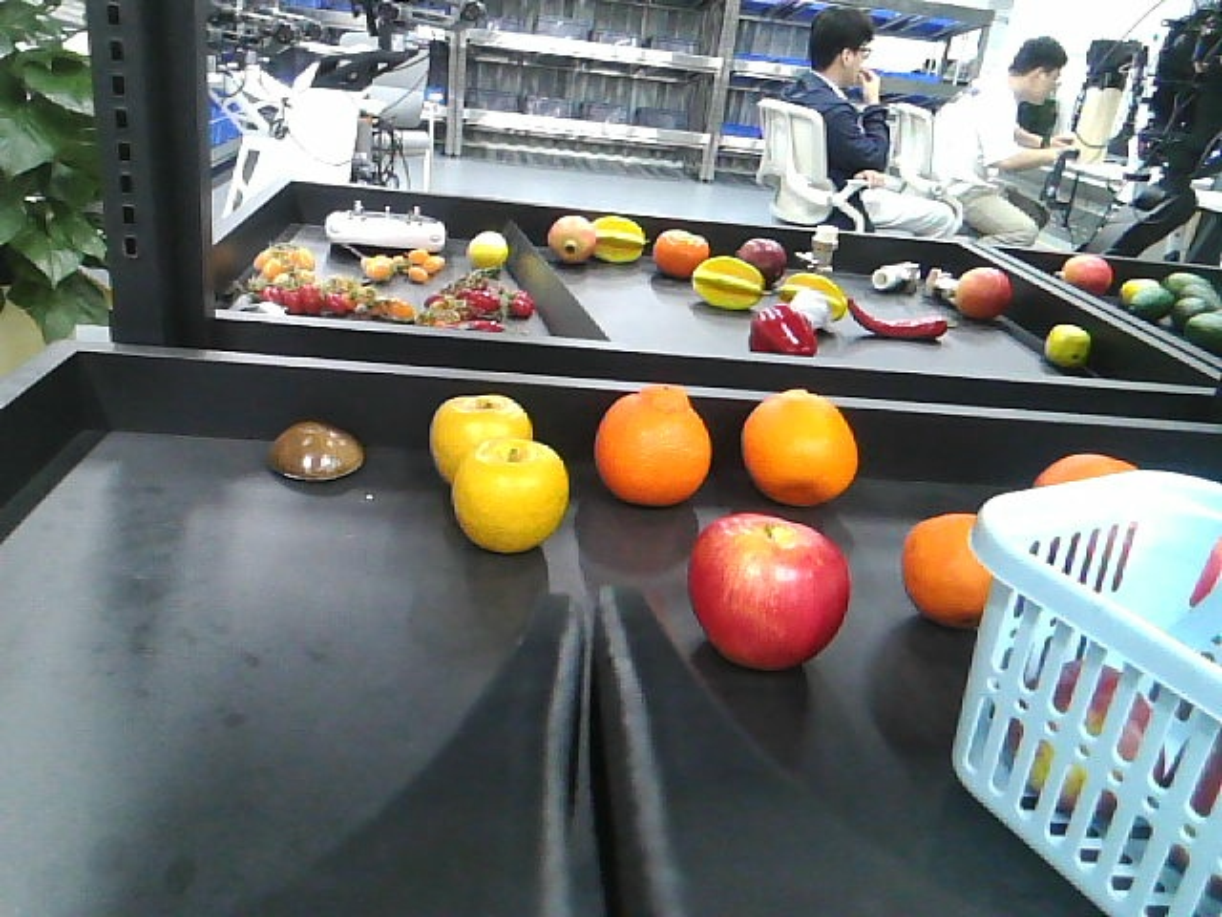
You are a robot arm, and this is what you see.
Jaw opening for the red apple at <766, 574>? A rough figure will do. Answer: 0.09 m.
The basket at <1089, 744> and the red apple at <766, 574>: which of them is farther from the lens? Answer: The red apple.
